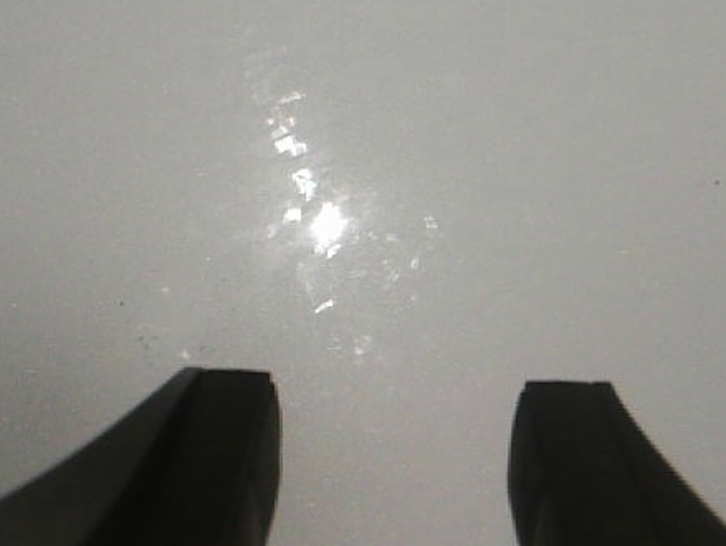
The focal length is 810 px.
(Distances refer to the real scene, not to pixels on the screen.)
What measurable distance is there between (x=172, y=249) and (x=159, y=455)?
0.744ft

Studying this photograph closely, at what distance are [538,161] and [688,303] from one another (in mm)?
81

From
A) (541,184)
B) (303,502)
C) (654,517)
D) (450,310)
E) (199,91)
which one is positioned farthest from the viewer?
(199,91)

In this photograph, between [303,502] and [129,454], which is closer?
[129,454]

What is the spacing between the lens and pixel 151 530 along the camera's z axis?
8.6 cm

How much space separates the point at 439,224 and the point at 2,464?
17.5 cm

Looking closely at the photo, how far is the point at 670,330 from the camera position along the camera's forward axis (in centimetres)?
29.3

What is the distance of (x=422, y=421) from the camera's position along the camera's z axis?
11.10 inches

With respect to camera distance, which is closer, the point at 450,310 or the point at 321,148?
the point at 450,310

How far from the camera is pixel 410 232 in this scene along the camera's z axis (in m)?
0.315

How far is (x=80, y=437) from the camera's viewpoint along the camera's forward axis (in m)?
0.283

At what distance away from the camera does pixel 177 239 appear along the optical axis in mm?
318

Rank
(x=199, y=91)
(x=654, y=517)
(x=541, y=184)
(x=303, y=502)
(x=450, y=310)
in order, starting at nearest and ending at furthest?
(x=654, y=517)
(x=303, y=502)
(x=450, y=310)
(x=541, y=184)
(x=199, y=91)

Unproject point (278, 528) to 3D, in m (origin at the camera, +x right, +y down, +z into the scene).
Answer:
(-0.027, 0.082, 0.268)

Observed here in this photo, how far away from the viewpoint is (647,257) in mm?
306

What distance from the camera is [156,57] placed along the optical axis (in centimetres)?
35.8

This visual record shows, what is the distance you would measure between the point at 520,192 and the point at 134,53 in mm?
179

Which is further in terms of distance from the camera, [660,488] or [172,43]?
[172,43]

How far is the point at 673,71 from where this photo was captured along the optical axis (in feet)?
1.129

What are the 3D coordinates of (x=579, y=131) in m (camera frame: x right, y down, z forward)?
(0.090, -0.059, 0.333)

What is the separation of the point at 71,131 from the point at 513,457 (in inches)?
11.04

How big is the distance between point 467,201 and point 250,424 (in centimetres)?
22.7

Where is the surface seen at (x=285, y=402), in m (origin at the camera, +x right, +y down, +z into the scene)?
(-0.027, 0.045, 0.287)
